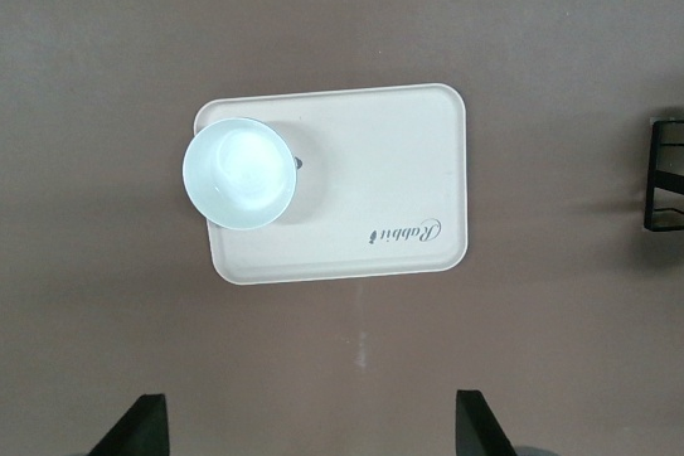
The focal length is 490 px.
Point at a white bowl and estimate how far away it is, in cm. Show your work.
Position in the image: (238, 170)
Edge pixels: (183, 173), (295, 173)
Size in pixels = 295 - 183 = 112 px
True size ≈ 11.7 cm
Distance from the camera = focal length * true size / size in pixels = 490 * 11.7 / 112 = 51.2 cm
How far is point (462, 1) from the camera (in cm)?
52.9
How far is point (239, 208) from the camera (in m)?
0.553
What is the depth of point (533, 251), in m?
0.596
